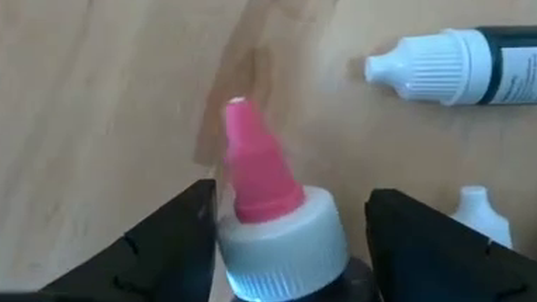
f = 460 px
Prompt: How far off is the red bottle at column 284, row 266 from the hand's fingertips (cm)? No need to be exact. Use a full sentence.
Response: The straight-line distance between the gripper tips and the red bottle at column 284, row 266 is 2 cm.

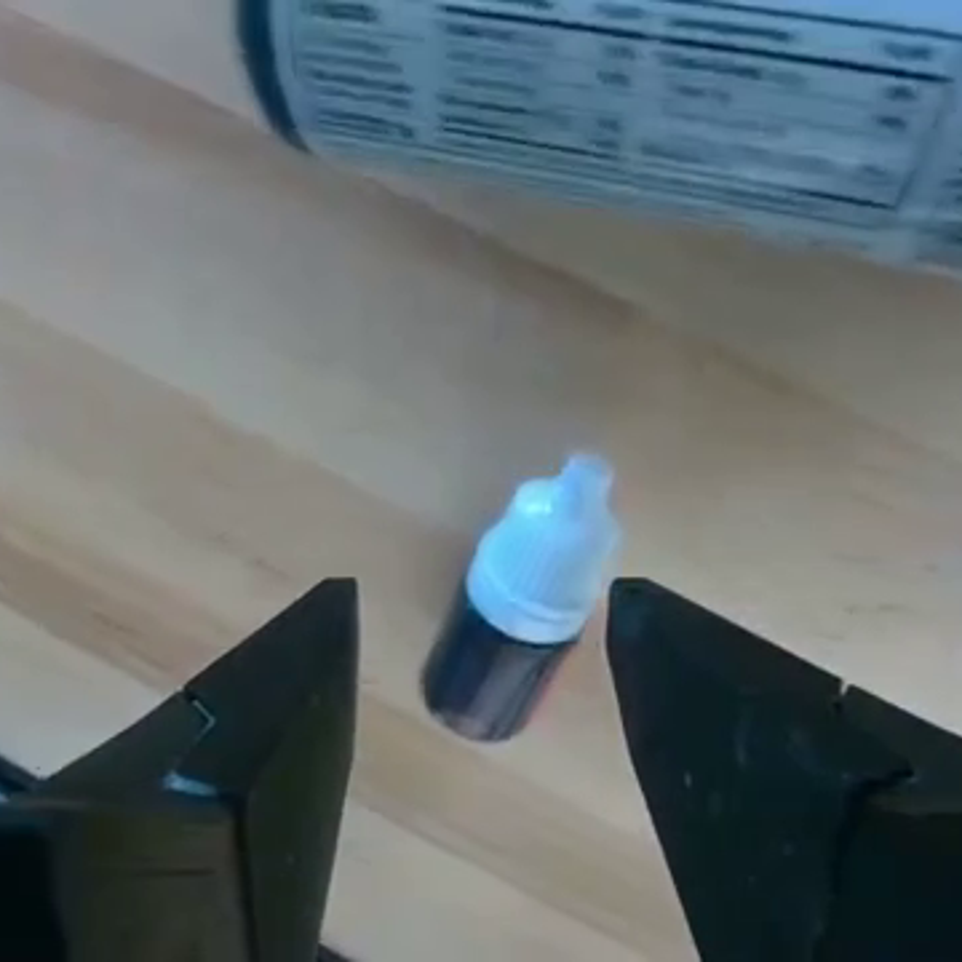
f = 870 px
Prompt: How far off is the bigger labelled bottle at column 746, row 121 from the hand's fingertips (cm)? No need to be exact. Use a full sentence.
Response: The straight-line distance between the gripper tips and the bigger labelled bottle at column 746, row 121 is 7 cm.

